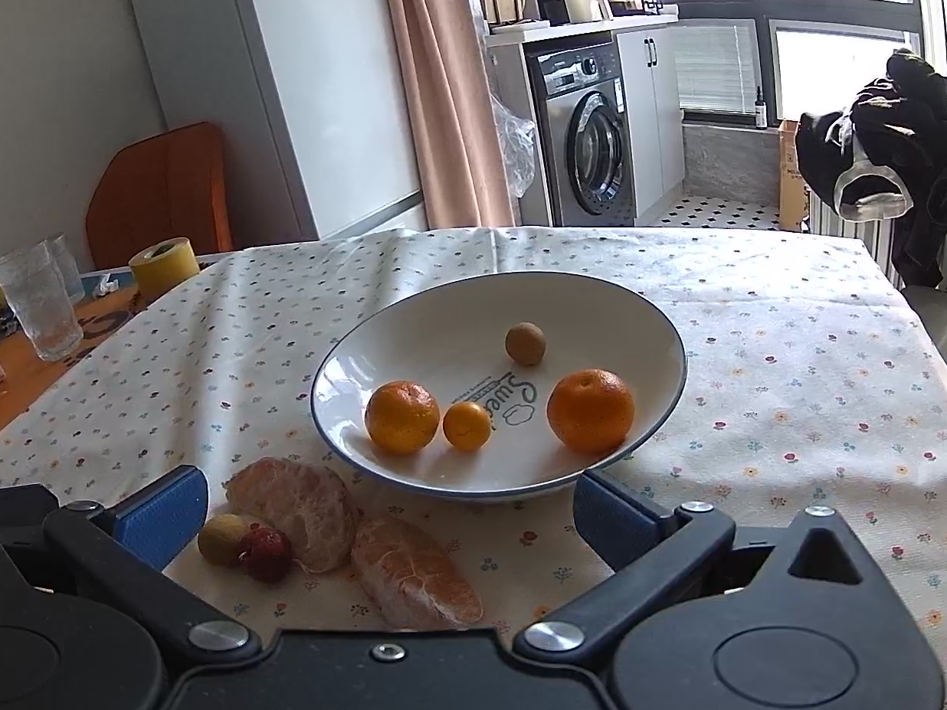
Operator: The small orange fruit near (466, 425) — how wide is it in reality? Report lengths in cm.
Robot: Roughly 2.6 cm.
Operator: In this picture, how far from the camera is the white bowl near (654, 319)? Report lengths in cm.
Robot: Its depth is about 30.6 cm.
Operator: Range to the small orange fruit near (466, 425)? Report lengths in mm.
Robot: I'd estimate 287 mm.
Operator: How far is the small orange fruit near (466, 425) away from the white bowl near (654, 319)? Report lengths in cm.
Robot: My estimate is 12.8 cm.
